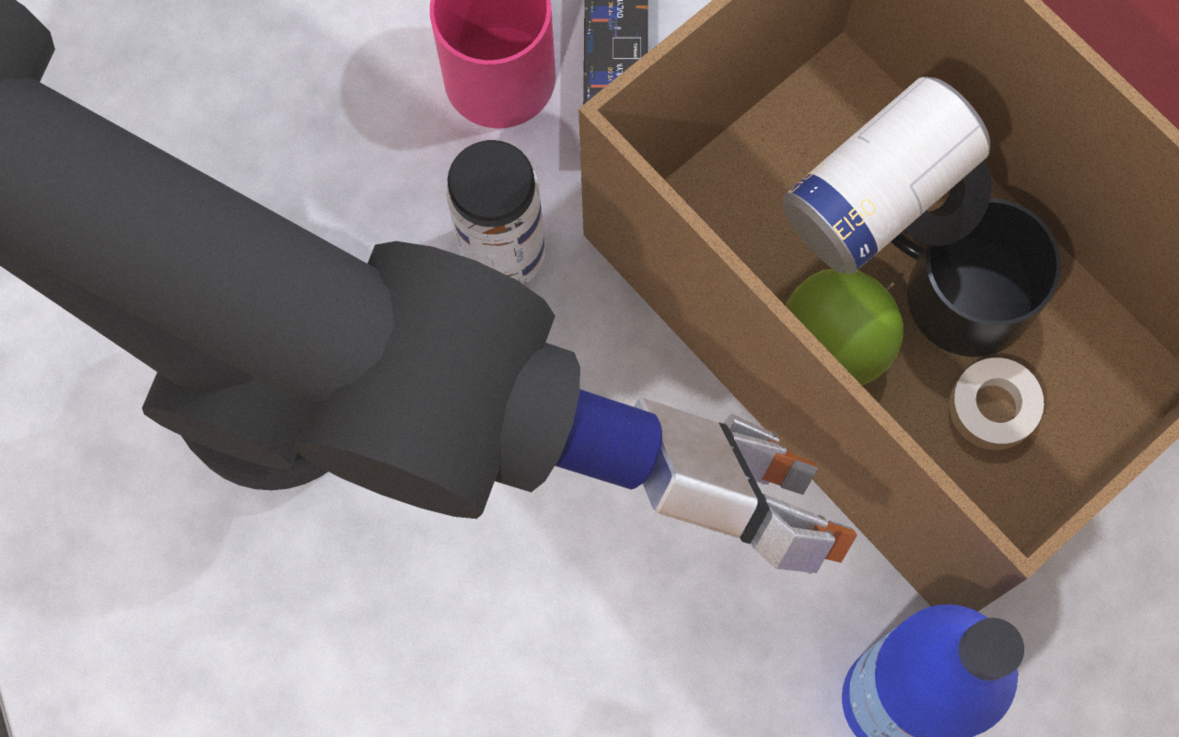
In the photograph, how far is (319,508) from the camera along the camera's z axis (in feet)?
3.940

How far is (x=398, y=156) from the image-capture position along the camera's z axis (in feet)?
4.175

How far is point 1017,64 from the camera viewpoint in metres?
1.118

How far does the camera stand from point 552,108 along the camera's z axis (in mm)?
1282

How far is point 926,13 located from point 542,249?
1.013 ft

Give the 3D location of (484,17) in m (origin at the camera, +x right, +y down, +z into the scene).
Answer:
(-0.077, -0.260, 1.278)

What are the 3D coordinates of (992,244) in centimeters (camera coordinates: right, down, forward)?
(29.0, -8.9, 124.1)

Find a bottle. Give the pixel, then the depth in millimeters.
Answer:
(935, 676), 938 millimeters

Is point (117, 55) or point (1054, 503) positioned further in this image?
point (117, 55)

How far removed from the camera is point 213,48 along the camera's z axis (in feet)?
4.258

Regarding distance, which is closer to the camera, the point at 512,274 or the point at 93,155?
the point at 93,155

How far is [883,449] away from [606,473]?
19.0cm

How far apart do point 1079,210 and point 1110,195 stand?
5.0 cm

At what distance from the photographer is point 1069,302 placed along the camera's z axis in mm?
1233

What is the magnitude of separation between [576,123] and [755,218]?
151 millimetres

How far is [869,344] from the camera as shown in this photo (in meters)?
1.148

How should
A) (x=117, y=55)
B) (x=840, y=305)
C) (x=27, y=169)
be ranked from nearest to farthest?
(x=27, y=169) → (x=840, y=305) → (x=117, y=55)

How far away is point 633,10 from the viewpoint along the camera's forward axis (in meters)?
1.259
